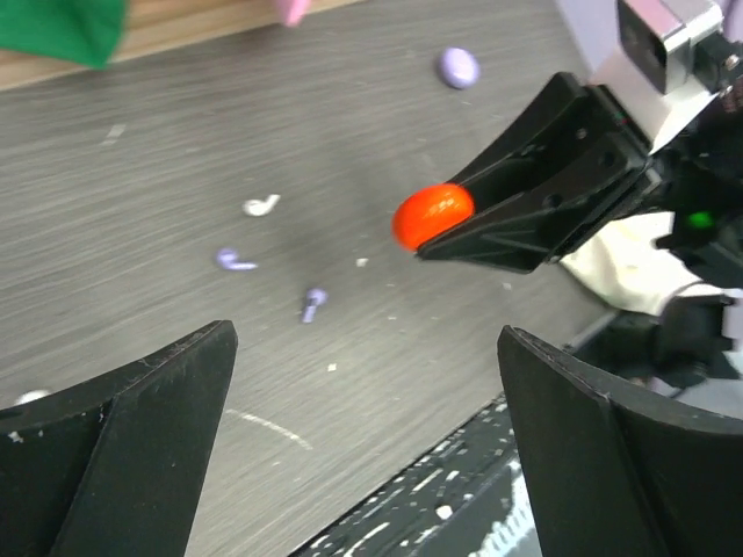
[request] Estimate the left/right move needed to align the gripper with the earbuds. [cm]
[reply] Just about 5.2 cm to the left.
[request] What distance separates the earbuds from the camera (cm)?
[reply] The camera is 40.6 cm from the earbuds.
